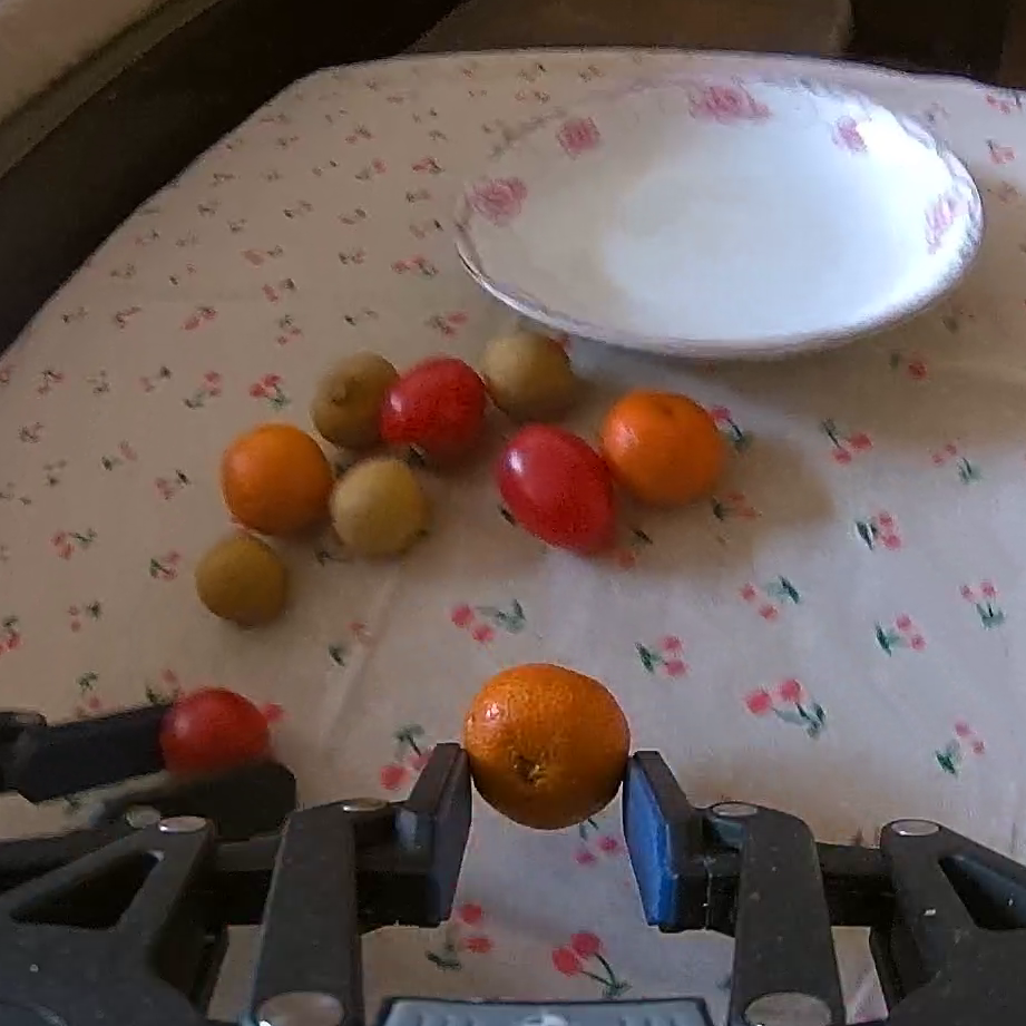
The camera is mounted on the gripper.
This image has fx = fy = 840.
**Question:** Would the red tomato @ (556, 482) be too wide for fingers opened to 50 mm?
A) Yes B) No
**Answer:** B) No

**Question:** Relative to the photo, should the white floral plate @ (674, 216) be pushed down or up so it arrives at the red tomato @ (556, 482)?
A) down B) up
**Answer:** A) down

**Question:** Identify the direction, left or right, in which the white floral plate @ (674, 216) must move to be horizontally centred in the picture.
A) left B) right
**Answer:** A) left

